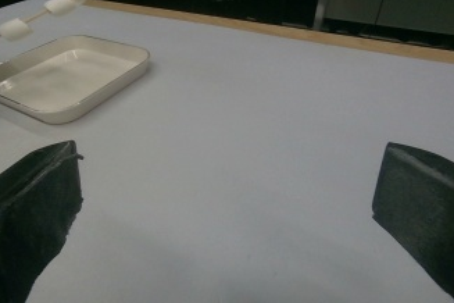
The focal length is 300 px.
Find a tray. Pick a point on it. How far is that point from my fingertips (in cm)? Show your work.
Where the fingertips would meet: pixel (219, 159), depth: about 11.2 cm
Tray: pixel (60, 78), depth: about 34.6 cm
Forward = object depth - fingertip depth = 34.6 - 11.2 = 23.4 cm
Right of the fingertips: about -16.4 cm
Down from the fingertips: about -7.6 cm
Straight-line distance = sqrt(forward^2 + right^2 + down^2) = sqrt(23.4^2 + (-16.4)^2 + (-7.6)^2) = 29.6 cm
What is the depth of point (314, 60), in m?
0.36
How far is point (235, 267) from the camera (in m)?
0.17
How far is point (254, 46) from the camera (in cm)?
39.5
